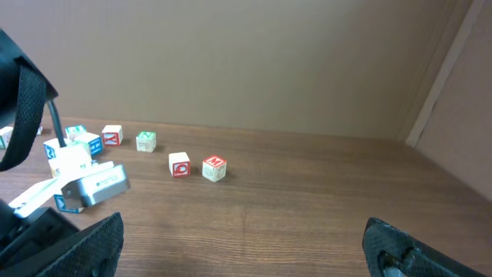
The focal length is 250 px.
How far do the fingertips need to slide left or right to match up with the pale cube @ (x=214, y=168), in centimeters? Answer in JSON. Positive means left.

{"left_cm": 5.1}

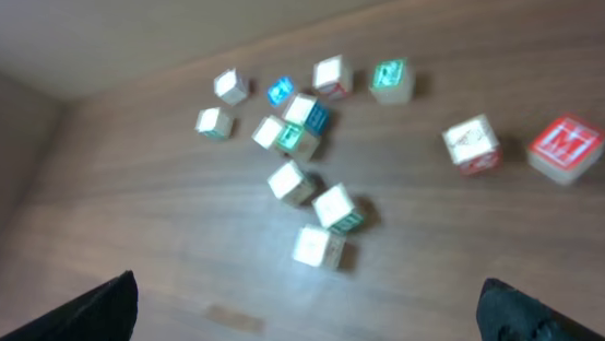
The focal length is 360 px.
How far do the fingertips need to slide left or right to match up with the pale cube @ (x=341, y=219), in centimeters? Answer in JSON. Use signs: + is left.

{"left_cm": -2.8}

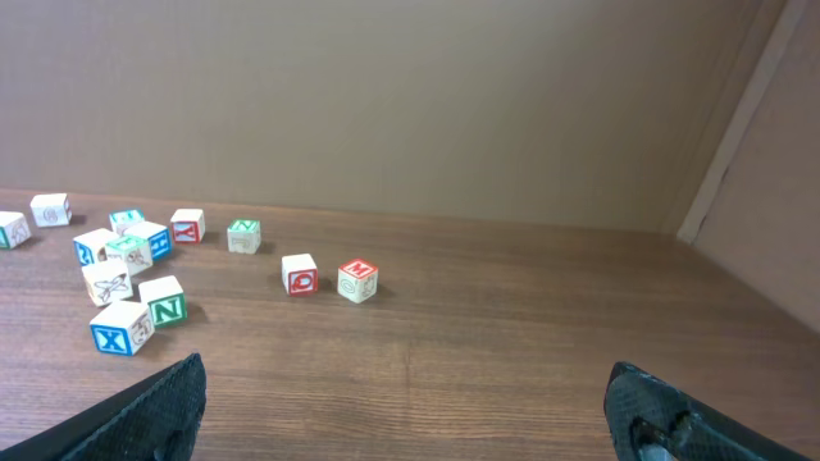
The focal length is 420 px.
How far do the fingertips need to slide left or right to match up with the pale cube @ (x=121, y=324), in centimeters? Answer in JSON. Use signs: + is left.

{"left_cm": 22.2}

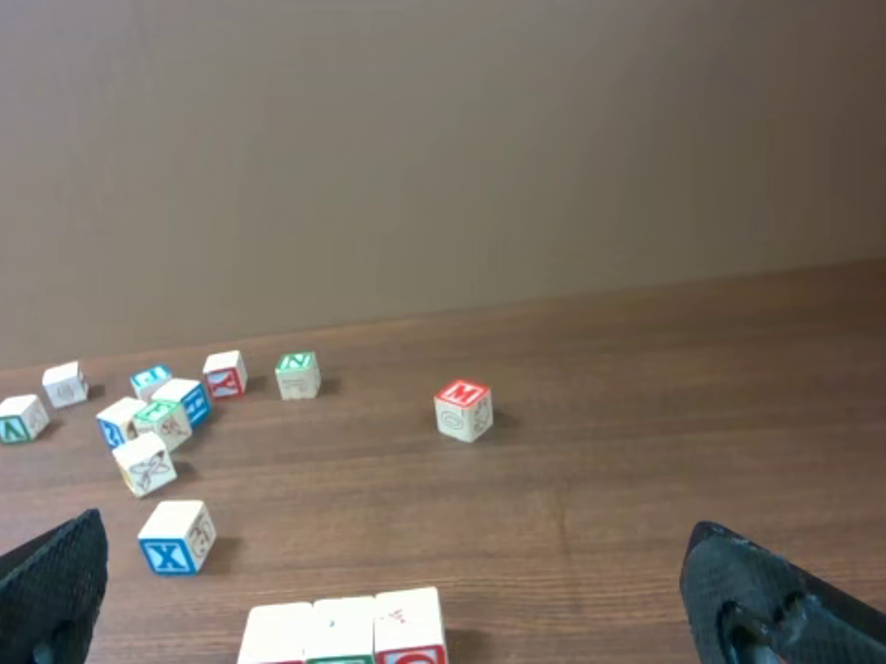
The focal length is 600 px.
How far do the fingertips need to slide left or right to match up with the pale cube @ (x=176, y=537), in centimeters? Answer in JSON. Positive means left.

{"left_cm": 12.5}

